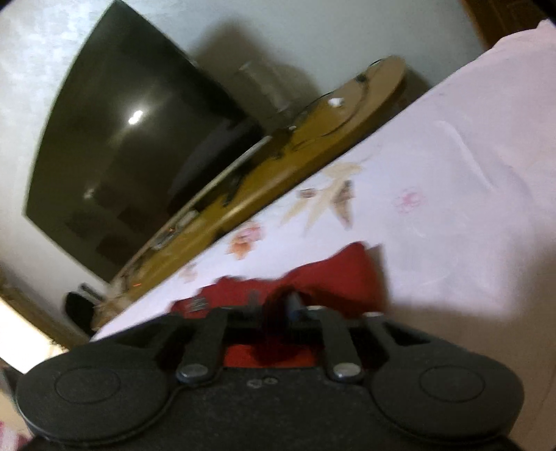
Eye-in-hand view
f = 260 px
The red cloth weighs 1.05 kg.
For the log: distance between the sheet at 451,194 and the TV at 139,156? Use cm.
85.0
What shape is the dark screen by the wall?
Rectangular
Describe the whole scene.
The camera looks across a pale, floral-patterned sheet with a red cloth lying on it. Behind it, a large TV stands on a wooden surface against a light wall, and the view is tilted. Black gripper parts fill the bottom of the photo.
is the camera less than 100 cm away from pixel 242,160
yes
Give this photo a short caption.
Red cloth on a bed near a TV
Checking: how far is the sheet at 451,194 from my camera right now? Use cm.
15.7
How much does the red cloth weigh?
1.05 kg
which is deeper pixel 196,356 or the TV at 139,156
TV at 139,156
